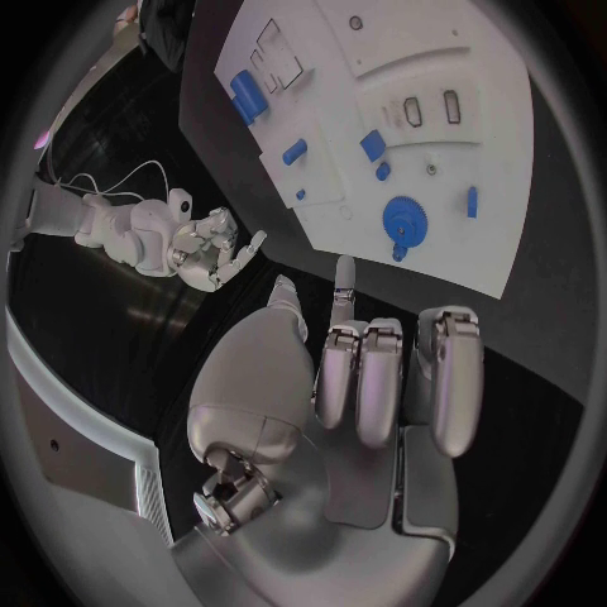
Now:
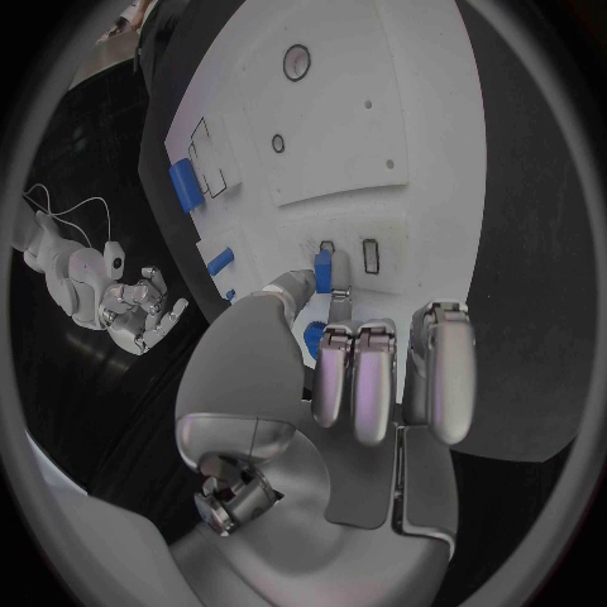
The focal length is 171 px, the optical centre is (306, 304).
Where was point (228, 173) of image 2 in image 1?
[302, 60]
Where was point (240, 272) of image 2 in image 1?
[312, 165]
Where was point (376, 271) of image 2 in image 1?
[457, 120]
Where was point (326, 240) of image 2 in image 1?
[410, 97]
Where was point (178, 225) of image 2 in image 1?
[233, 152]
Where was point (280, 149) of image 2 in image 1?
[357, 27]
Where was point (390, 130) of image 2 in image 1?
out of view
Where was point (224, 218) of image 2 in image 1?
[293, 112]
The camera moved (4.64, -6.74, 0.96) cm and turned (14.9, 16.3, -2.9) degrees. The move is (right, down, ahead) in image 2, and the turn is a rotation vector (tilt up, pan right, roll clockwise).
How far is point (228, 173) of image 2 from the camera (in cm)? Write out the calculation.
Match in image 1: (302, 60)
Lens distortion: too large to triangulate
Depth ~ 14.4 cm
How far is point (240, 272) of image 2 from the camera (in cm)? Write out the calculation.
Match in image 1: (312, 165)
Lens distortion: too large to triangulate
Depth ~ 23.4 cm
